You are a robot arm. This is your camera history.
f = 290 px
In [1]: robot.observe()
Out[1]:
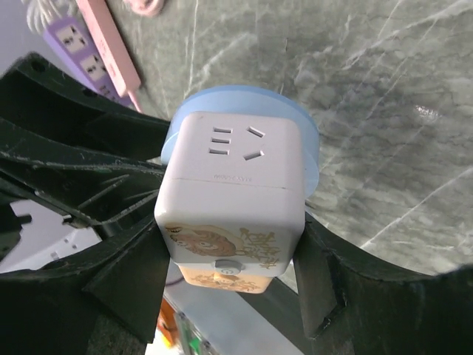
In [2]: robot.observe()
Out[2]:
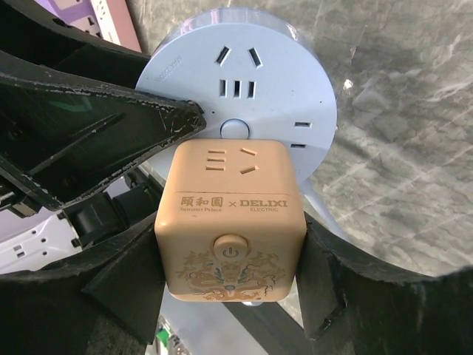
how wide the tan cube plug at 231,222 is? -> Around 55mm across.
